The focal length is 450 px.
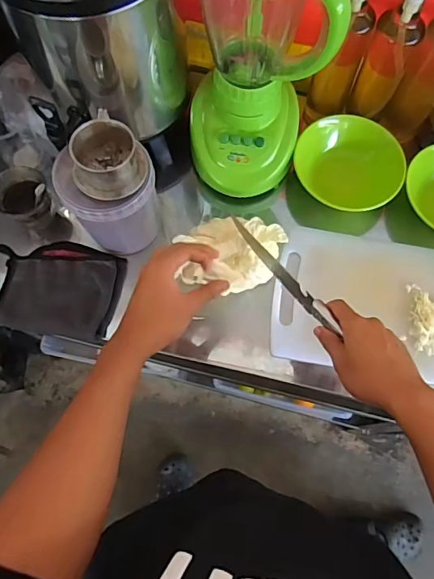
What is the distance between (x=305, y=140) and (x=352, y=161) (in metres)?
0.081

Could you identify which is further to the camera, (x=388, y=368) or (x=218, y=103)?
(x=218, y=103)

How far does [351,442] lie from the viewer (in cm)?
133.8

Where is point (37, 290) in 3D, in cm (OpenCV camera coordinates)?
(-25.7, -0.1, 66.7)

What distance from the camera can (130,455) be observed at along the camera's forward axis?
4.297 ft

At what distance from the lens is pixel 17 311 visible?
0.657 meters

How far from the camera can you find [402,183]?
0.664 metres

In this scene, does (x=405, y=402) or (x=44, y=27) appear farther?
(x=44, y=27)

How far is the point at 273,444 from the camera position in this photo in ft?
4.428

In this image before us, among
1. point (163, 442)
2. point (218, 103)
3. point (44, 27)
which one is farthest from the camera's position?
point (163, 442)

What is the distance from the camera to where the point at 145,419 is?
1.356 meters

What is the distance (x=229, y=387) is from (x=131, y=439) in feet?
1.147

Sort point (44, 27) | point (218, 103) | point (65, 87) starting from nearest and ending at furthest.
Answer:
point (44, 27), point (65, 87), point (218, 103)

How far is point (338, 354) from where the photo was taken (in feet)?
1.642

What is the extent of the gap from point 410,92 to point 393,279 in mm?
292

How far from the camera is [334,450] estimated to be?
133.4 centimetres

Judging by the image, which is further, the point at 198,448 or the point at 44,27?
the point at 198,448

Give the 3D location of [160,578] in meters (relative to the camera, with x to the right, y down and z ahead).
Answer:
(-0.038, 0.200, 0.336)

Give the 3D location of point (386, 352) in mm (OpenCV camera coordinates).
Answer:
(178, 65, 466)

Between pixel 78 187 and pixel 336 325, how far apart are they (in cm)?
36.3

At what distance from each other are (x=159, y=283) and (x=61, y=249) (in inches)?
9.72

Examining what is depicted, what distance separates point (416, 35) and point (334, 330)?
16.12 inches

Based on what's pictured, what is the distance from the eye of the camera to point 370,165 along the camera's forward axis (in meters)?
0.671
